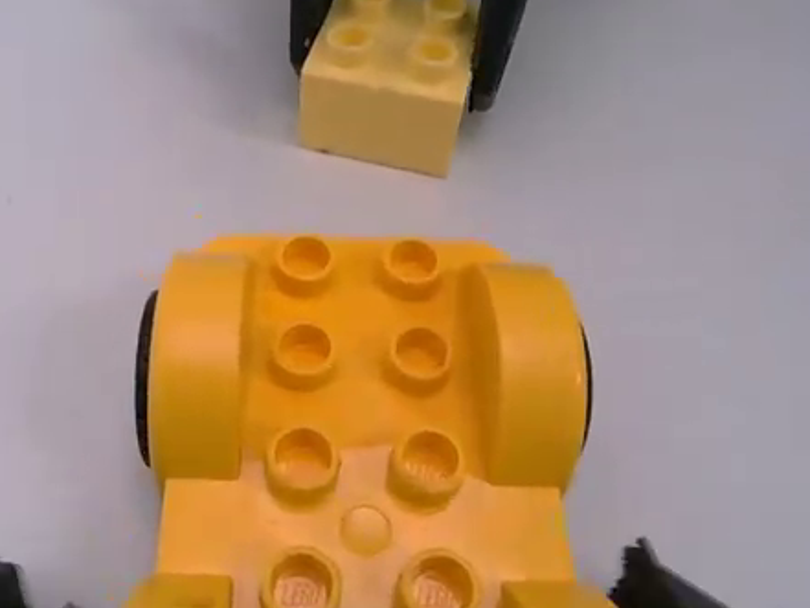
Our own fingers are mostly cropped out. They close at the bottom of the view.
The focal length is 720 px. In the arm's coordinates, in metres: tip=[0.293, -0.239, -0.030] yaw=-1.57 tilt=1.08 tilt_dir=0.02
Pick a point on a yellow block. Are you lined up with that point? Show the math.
Yellow block: at (386, 70)
Going straight down, the gripper lands at: (309, 603)
Error right in the picture: about 0.015 m
Error up in the picture: about 0.099 m
Picture right, in the arm's axes = (cos(yaw), sin(yaw)) = (cos(-1.57), sin(-1.57)) = (0.001, -1.000)
Picture up, in the arm's axes = (-sin(yaw), cos(yaw)) = (1.000, 0.001)
Move = error right * picture right + error up * picture up = 0.015 * (0.001, -1.000) + 0.099 * (1.000, 0.001) = (0.099, -0.015) m
Target = tip + move = (0.293, -0.239) + (0.099, -0.015) = (0.392, -0.254) m
Distance to move = sqrt(0.099^2 + (-0.015)^2) = 0.100 m
Lined up (within 0.02 m)? 0.100 >= 0.02, so no
